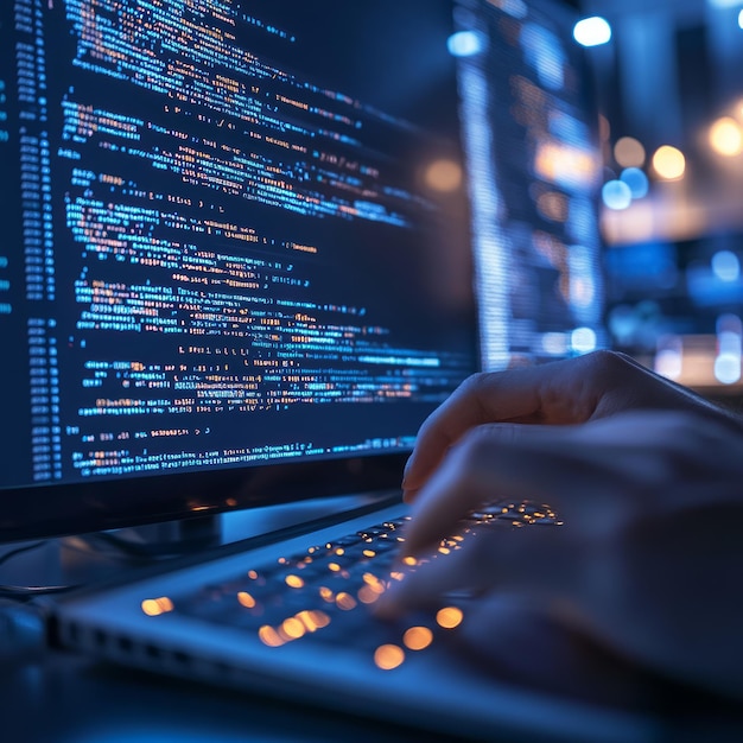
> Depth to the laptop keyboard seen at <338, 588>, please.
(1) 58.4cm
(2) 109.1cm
(1)
